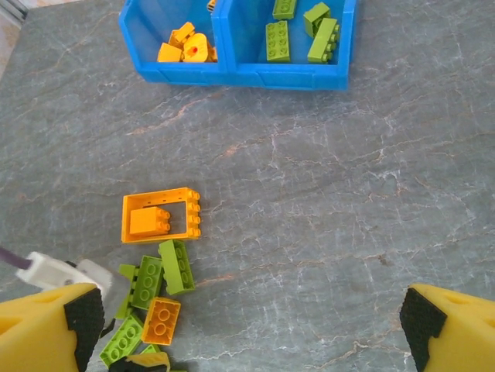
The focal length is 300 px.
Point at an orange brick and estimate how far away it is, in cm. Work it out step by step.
Position in the image: (160, 322)
Edges: (155, 343), (166, 298)
Apparent size = √((166 - 155)² + (343 - 298)²) = 46 px
Real size ≈ 5.3 cm
Depth = focal length × real size / apparent size = 300 × 5.3 / 46 = 34.6 cm
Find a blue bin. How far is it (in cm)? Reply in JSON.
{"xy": [234, 27], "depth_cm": 37.2}
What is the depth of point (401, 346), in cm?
30.3
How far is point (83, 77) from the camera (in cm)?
55.9
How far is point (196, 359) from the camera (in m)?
0.35
